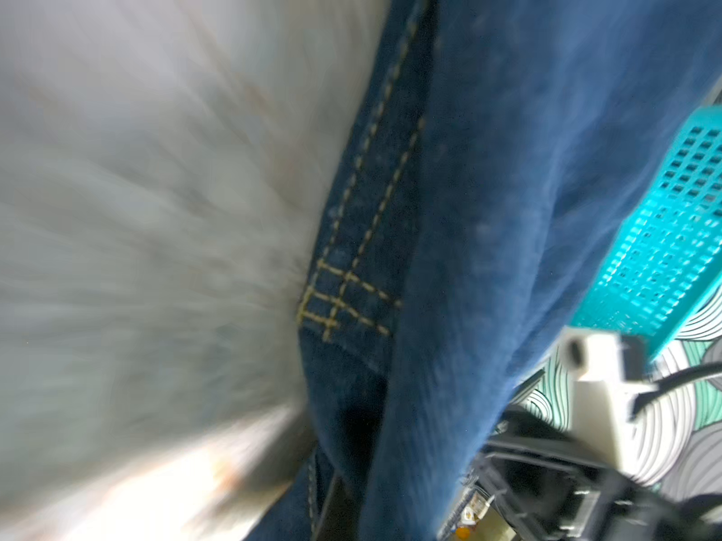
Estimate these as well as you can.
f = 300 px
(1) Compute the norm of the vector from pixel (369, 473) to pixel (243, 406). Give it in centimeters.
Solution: Around 3.7 centimeters, point to point.
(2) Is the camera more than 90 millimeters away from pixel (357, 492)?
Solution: No
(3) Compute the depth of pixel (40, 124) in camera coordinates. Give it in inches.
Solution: I'd estimate 1.4 inches.
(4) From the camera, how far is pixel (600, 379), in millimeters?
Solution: 191 millimeters, roughly.
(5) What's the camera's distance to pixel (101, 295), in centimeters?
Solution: Pixel (101, 295) sits about 4.5 centimeters away.
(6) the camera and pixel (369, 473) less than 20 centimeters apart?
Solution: Yes
